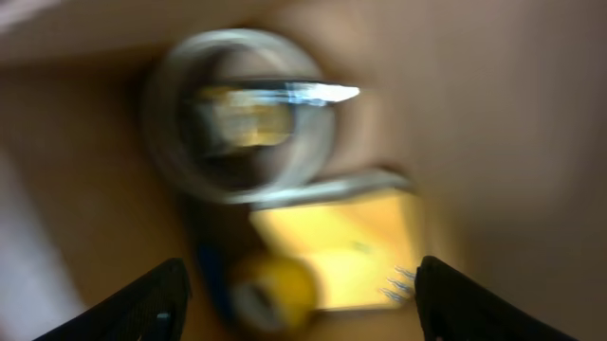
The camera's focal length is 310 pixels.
What depth would a depth sensor at the camera report for the spot at pixel column 579, row 30?
roughly 0.148m

Range to the spot at pixel column 188, row 46?
roughly 0.169m

Verify: the spot at pixel column 471, row 284 has smaller depth from the camera than the spot at pixel column 368, row 62.
yes

What's the range from the camera to the spot at pixel column 393, row 98?
roughly 0.169m

